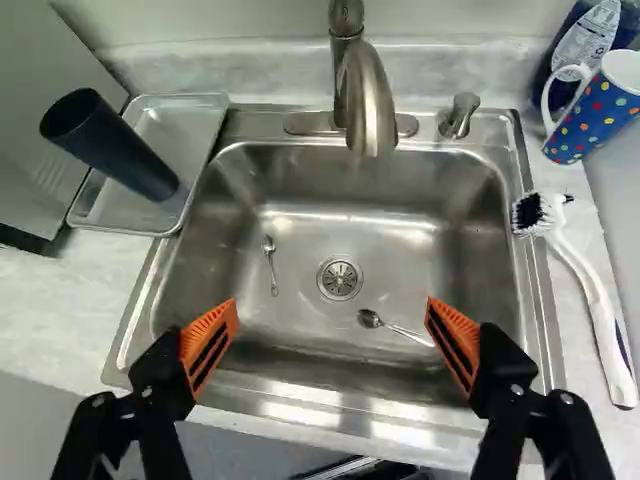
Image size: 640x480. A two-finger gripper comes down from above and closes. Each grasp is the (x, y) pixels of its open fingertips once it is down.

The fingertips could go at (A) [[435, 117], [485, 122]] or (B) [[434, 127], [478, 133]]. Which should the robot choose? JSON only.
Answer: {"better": "A", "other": "slips"}

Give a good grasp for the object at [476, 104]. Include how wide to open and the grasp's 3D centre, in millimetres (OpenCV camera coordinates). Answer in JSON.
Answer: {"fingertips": [[442, 110], [478, 121]], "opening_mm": 63, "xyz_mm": [227, -232, 413]}

